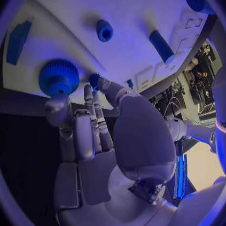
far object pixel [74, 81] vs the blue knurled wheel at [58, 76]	pixel [74, 81]
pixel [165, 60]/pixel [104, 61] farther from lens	pixel [104, 61]
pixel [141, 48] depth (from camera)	8.7 centimeters
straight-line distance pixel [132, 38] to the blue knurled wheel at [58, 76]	10.0 centimeters
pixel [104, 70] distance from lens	11.9 centimeters
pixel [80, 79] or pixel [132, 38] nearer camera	pixel [132, 38]
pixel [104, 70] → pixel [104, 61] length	3.2 centimeters
